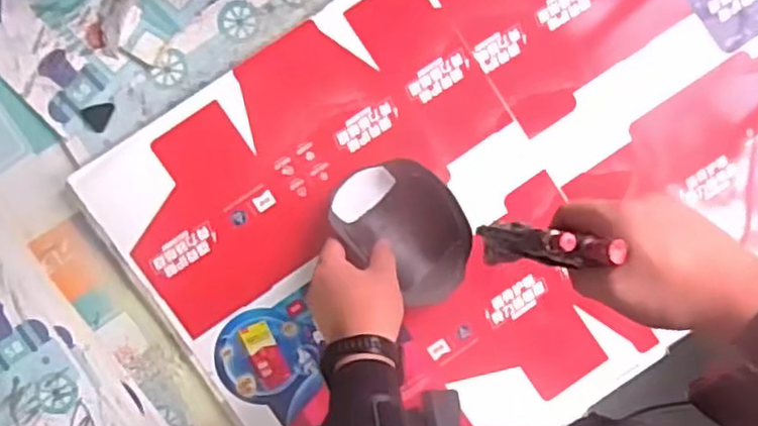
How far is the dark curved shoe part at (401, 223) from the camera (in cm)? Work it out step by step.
Endpoints: (344, 180), (464, 278)
Actual span ≈ 14.4 cm
Span in the image = √((464 - 344)² + (278 - 180)²) = 155 px
Focal length ≈ 710 px
Depth = focal length × actual span / span in the image = 710 × 14.4 / 155 = 66.0 cm
